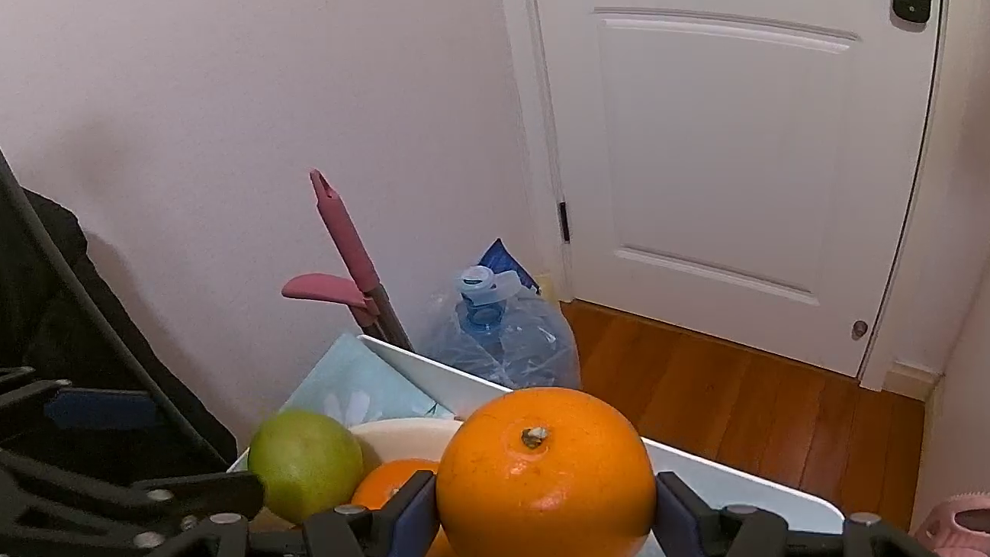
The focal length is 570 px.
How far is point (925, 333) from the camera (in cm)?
101.0
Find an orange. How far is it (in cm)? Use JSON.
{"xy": [543, 482], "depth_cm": 11.3}
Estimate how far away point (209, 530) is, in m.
0.078
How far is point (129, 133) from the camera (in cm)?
49.3
